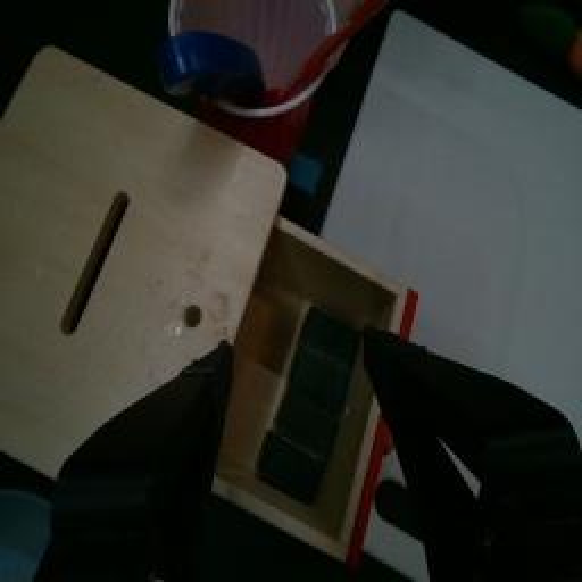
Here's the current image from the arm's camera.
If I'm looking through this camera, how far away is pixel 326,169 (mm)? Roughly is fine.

about 299 mm

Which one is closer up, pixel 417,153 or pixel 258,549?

pixel 258,549

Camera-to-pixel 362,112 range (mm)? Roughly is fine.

about 310 mm

